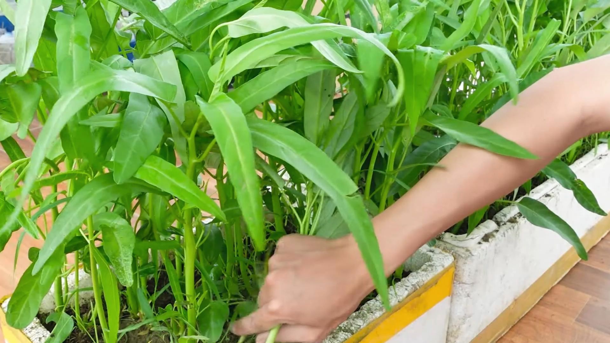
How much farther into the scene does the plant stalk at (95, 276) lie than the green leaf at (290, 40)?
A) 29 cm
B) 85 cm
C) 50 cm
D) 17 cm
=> D)
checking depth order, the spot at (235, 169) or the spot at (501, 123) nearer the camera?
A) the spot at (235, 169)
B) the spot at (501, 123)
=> A)
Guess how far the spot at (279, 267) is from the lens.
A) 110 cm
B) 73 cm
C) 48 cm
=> B)
